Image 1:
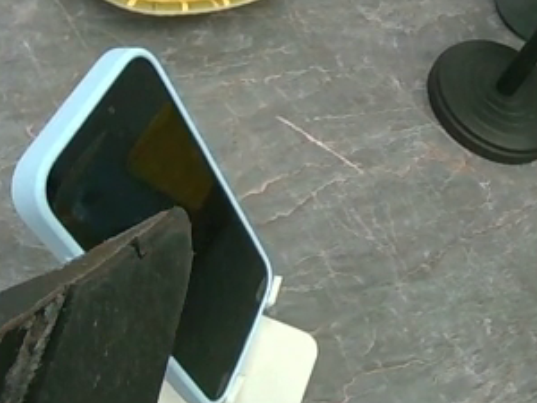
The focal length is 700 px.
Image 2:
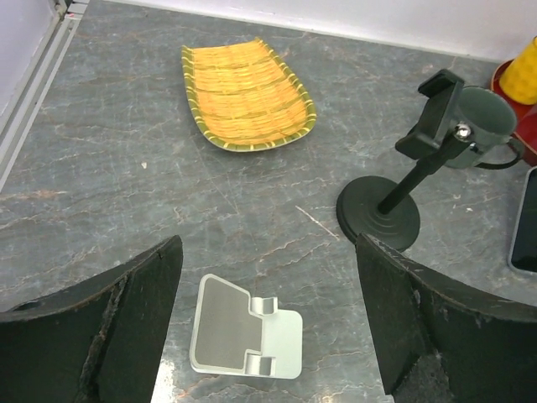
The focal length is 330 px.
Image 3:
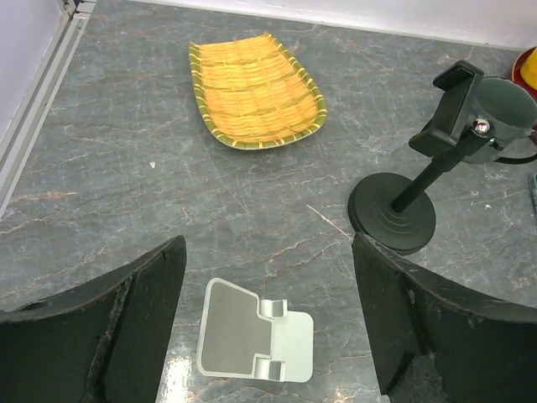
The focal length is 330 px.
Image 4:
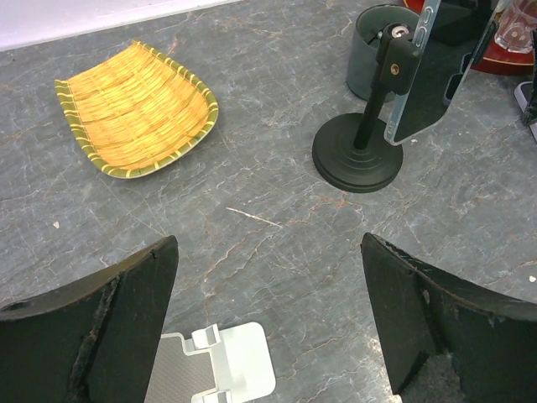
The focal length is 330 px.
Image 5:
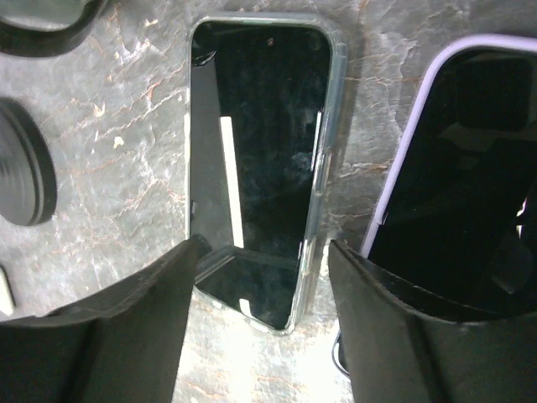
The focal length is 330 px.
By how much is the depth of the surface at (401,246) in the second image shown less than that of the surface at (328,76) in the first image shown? 99 mm
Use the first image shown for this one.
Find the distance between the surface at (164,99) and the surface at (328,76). ~255 mm
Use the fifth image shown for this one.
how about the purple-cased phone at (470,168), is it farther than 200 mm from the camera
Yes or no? no
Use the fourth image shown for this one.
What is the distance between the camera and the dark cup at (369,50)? ~384 mm
